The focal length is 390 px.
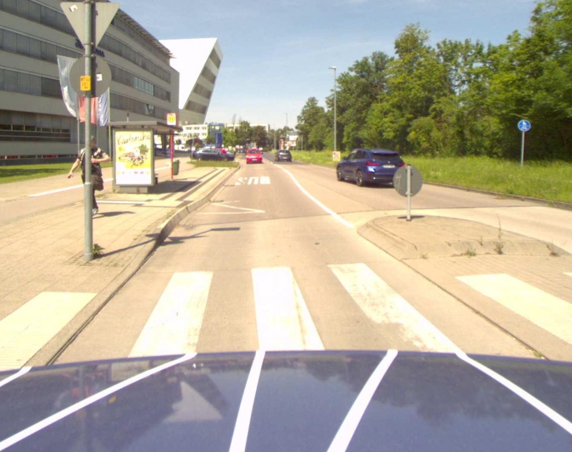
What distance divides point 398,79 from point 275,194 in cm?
3735

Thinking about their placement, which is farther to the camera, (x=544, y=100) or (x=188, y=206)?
(x=544, y=100)

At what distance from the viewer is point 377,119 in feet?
169

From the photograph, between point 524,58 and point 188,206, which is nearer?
point 188,206

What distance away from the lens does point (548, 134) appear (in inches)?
1151

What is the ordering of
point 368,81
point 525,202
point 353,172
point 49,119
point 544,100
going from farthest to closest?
1. point 368,81
2. point 49,119
3. point 544,100
4. point 353,172
5. point 525,202

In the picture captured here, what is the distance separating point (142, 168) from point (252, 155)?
26.6 meters

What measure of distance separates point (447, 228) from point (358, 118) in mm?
62702

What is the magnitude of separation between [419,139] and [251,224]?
123 ft

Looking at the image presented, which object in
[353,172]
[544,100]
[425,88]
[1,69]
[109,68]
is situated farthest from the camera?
[425,88]

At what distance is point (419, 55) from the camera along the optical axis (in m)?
47.0

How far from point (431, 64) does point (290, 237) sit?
39.9 metres

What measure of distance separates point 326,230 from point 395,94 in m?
45.6

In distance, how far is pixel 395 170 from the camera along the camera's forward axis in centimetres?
1485

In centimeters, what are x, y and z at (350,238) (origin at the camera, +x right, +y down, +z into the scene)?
(121, 19, 765)

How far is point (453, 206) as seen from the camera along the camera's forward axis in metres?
12.0

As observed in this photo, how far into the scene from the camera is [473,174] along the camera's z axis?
1708 cm

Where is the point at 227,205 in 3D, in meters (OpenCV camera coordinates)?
(-1.91, -0.71, 12.63)

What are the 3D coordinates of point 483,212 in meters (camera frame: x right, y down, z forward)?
(5.37, -0.44, 11.17)

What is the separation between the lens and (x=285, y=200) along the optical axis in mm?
13435

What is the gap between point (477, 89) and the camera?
1253 inches

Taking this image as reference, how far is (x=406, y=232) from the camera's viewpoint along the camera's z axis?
7268mm

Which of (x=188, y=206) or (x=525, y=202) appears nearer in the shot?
(x=188, y=206)
